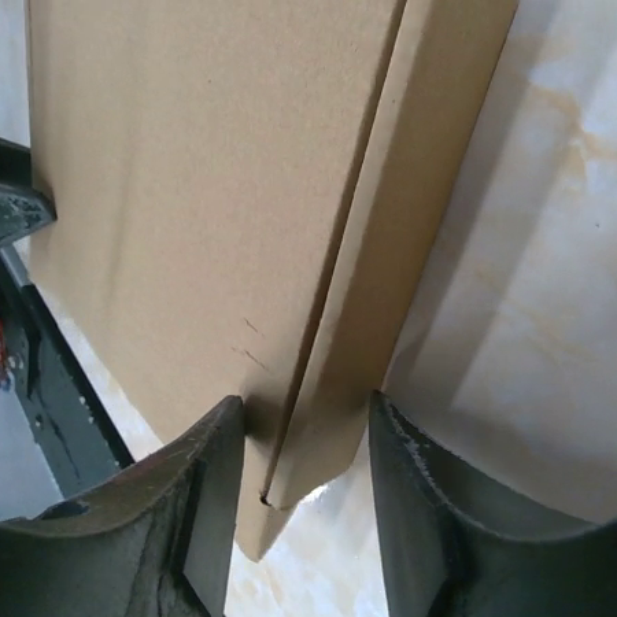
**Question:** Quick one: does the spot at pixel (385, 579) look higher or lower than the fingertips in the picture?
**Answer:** lower

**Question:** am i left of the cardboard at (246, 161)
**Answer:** no

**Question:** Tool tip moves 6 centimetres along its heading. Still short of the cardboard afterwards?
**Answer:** no

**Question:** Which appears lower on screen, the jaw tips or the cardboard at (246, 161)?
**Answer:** the jaw tips

